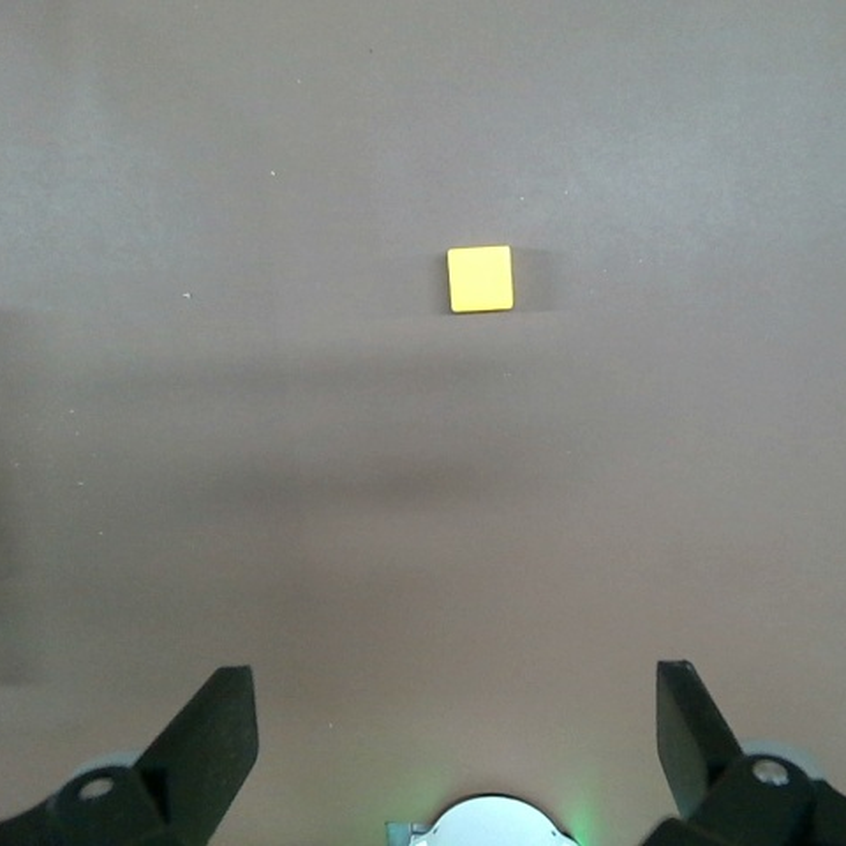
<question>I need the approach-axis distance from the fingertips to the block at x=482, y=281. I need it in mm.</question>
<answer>Roughly 415 millimetres.</answer>
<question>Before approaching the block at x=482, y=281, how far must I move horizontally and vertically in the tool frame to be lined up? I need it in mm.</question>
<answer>Left by 1 millimetre, then up by 131 millimetres.</answer>
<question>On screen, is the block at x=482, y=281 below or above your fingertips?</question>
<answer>In the image, the block at x=482, y=281 is above the fingertips.</answer>
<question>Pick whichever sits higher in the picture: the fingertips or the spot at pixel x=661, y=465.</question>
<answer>In the picture, the spot at pixel x=661, y=465 appears higher than the fingertips.</answer>
